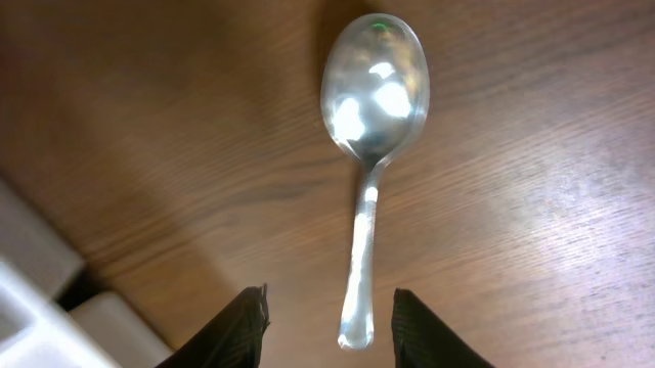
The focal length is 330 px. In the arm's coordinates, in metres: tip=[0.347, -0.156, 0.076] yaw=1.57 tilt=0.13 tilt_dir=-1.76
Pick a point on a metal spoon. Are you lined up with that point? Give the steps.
Metal spoon: pixel (376, 81)
Where the gripper would land: (346, 186)
Offset right in the image: about 0.011 m
Offset up in the image: about 0.054 m
Image right, in the arm's axes = (cos(yaw), sin(yaw)) = (cos(1.57), sin(1.57)) = (0.001, 1.000)
Image up, in the arm's axes = (-sin(yaw), cos(yaw)) = (-1.000, 0.001)
Move = offset right * image right + offset up * image up = 0.011 * (0.001, 1.000) + 0.054 * (-1.000, 0.001) = (-0.054, 0.011) m
New position = tip + move = (0.347, -0.156) + (-0.054, 0.011) = (0.293, -0.145) m
Length of the move = sqrt((-0.054)^2 + 0.011^2) = 0.055 m
Lined up (within 0.02 m)? 0.055 >= 0.02, so no
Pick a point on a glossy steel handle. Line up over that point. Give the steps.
Glossy steel handle: pixel (355, 328)
Where the gripper would land: (346, 186)
Offset right in the image: about 0.008 m
Offset up in the image: about -0.099 m
Image right, in the arm's axes = (cos(yaw), sin(yaw)) = (cos(1.57), sin(1.57)) = (0.001, 1.000)
Image up, in the arm's axes = (-sin(yaw), cos(yaw)) = (-1.000, 0.001)
Move = offset right * image right + offset up * image up = 0.008 * (0.001, 1.000) + (-0.099) * (-1.000, 0.001) = (0.099, 0.008) m
New position = tip + move = (0.347, -0.156) + (0.099, 0.008) = (0.446, -0.148) m
Length of the move = sqrt(0.099^2 + 0.008^2) = 0.099 m
Lined up before moving (within 0.02 m)? 0.099 >= 0.02, so no
